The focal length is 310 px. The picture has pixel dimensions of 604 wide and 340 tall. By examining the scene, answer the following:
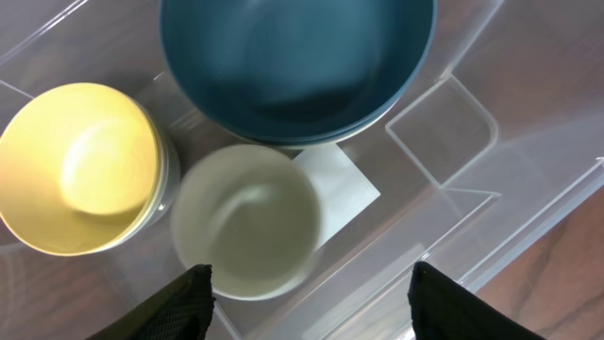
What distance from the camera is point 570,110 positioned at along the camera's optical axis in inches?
10.30

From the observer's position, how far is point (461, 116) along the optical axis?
26.6 cm

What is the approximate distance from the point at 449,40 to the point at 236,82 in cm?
19.7

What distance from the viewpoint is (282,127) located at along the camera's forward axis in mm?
225

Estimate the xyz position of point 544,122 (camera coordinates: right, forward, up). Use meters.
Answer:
(0.207, 0.262, 0.042)

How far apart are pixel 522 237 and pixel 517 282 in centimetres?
3.7

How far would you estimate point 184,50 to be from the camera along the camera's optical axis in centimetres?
20.0

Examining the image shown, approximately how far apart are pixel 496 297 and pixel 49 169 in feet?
1.223

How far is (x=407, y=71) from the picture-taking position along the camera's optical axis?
182 mm

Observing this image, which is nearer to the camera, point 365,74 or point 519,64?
point 365,74

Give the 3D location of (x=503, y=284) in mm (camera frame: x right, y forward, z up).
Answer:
(161, 245, -92)

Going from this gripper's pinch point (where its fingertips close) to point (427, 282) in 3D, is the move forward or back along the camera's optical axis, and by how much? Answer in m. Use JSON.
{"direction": "back", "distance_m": 0.021}

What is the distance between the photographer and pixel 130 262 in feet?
0.878

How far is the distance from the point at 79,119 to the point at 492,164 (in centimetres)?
34.1

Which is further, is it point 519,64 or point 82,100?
point 519,64

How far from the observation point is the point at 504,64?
27.2 cm

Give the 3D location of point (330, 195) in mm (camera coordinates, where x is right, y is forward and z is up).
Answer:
(22, 260, -21)

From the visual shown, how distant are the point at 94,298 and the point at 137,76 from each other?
0.670 feet

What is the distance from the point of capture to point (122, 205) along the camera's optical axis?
24.9 centimetres

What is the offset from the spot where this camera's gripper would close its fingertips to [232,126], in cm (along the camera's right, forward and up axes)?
(-4.2, 8.7, 6.0)

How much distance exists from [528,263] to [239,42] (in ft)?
0.969

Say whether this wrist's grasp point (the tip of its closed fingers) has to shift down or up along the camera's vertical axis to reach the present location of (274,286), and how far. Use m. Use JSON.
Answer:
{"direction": "down", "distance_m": 0.023}

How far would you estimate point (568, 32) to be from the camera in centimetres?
27.2

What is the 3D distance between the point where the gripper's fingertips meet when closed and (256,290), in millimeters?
64

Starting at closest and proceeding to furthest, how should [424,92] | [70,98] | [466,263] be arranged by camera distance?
[70,98] → [466,263] → [424,92]

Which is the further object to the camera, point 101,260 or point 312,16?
point 101,260

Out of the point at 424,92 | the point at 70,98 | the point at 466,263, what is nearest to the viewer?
the point at 70,98
